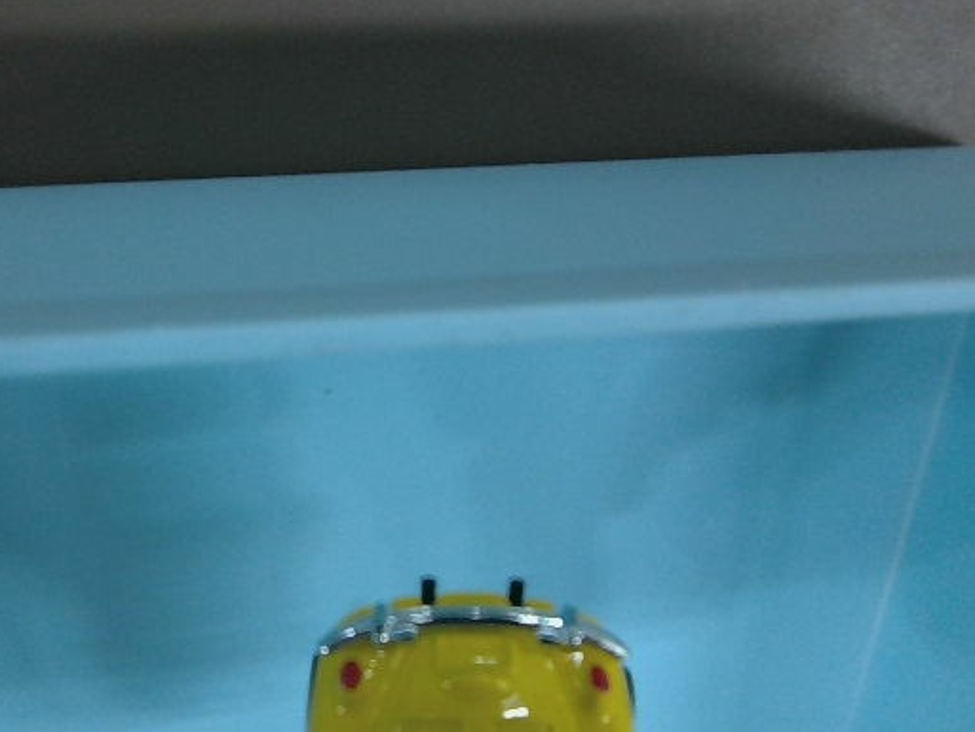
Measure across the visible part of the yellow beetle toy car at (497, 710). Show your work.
Real span ≈ 4.3 cm
Opposite edges: (310, 710), (633, 710)
Apparent span = 633 − 310 = 323 px
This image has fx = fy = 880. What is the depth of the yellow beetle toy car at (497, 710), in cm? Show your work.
Distance from the camera = focal length × real span / apparent span = 880 × 4.3 / 323 = 11.7 cm
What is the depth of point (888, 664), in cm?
24.8
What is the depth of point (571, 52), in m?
0.18
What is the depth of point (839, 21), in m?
0.18
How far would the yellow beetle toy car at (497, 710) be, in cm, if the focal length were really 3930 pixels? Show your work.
Distance from the camera = focal length × real span / apparent span = 3930 × 4.3 / 323 = 52.3 cm
